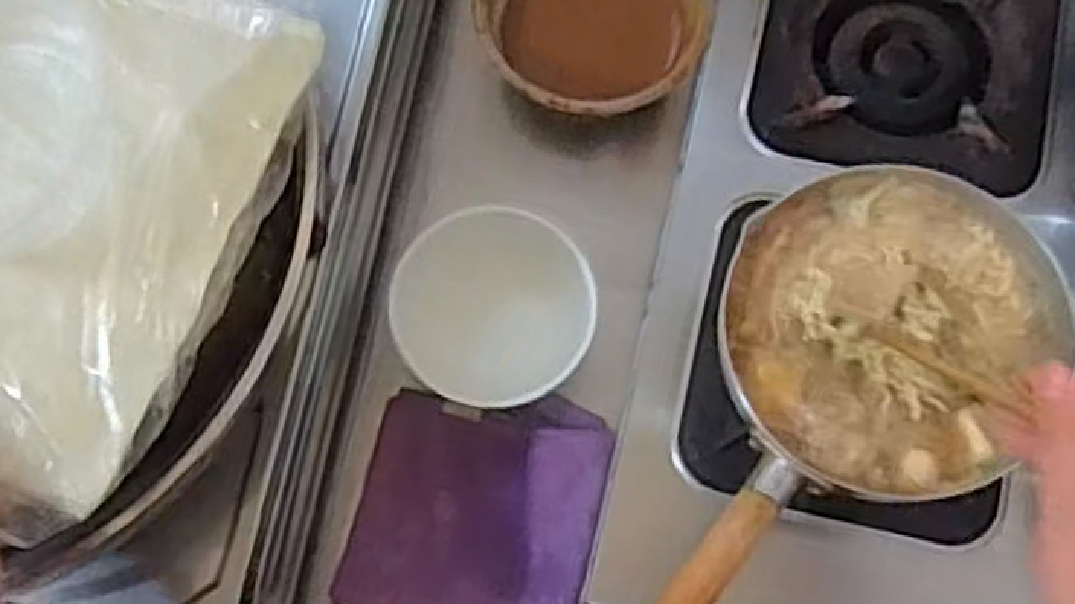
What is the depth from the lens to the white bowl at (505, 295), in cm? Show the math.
Edges: (386, 307), (598, 307)
Real span across the line of sight ~ 14.8 cm
Span in pixels = 598 - 386 = 212 px
Focal length ~ 1120 px
Depth = focal length * real span / span in pixels = 1120 * 14.8 / 212 = 78.2 cm
